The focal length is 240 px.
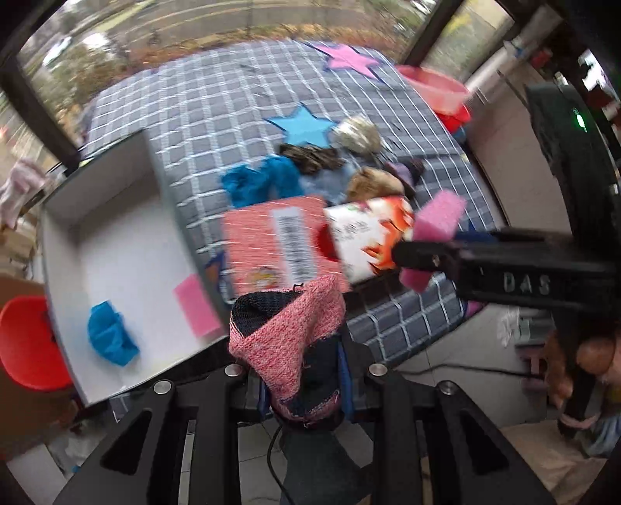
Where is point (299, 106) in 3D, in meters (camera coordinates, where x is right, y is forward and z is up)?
(-0.010, 0.376, 0.297)

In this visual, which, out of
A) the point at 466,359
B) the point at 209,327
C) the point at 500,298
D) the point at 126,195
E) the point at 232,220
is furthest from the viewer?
the point at 466,359

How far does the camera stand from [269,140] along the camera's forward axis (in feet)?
1.148

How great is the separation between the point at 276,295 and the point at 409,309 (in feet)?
0.923

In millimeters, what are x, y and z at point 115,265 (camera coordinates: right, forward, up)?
(-272, 264, -1)

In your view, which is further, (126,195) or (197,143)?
(197,143)

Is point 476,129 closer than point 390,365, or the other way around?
point 390,365

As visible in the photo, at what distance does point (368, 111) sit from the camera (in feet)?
1.320

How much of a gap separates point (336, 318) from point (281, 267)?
0.233ft

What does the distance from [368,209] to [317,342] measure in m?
0.224

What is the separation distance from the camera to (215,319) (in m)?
0.251

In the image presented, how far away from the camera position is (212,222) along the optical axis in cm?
30.4

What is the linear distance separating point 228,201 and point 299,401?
0.295 meters

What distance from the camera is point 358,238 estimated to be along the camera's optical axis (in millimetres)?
267

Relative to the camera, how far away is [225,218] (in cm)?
16.3

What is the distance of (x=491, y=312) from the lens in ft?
3.367

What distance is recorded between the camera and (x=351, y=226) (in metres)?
0.269
